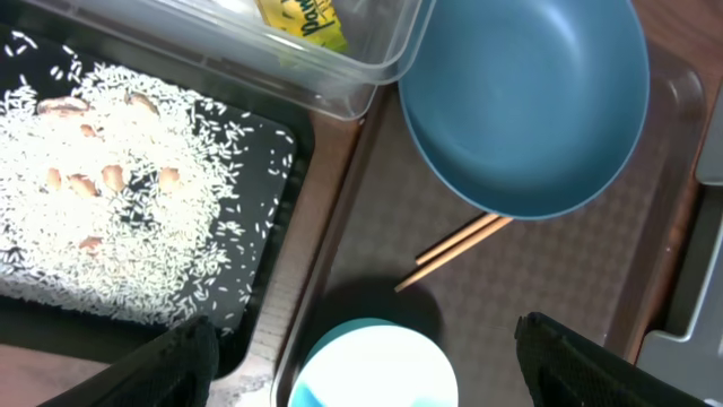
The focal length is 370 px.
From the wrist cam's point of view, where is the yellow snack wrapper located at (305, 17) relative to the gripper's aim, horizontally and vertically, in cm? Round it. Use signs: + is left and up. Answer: [4, 8]
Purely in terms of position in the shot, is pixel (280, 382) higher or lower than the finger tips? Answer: Lower.
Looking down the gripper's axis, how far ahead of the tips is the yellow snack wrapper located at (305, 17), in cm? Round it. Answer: 20
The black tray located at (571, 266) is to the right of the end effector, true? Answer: Yep.
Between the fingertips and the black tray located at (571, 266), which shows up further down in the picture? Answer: The fingertips.
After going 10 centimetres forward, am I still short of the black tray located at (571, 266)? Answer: Yep.
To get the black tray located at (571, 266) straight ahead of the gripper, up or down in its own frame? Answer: down
